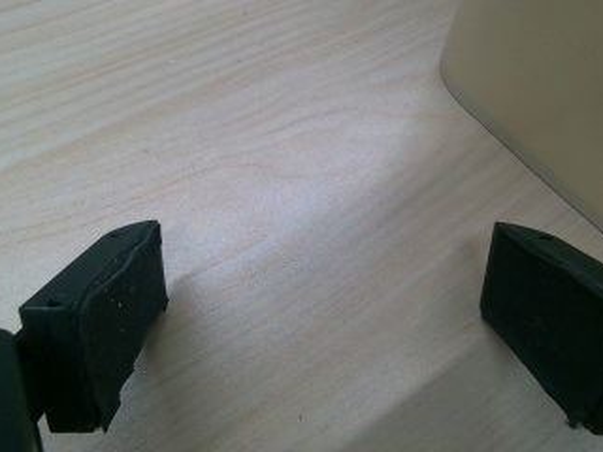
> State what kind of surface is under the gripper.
It is a light-coloured surface with a wood grain.
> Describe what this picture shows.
Two black gripper fingers are held open over a pale wood-grain surface, with part of a smooth beige object in the upper right corner.
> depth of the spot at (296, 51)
Roughly 19.1 centimetres.
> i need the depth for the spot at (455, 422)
Roughly 12.0 centimetres.
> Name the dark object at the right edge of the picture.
A black gripper finger
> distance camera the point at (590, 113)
Roughly 13.7 centimetres.
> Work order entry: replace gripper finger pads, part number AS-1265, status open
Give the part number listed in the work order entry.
The part number is AS-1265.
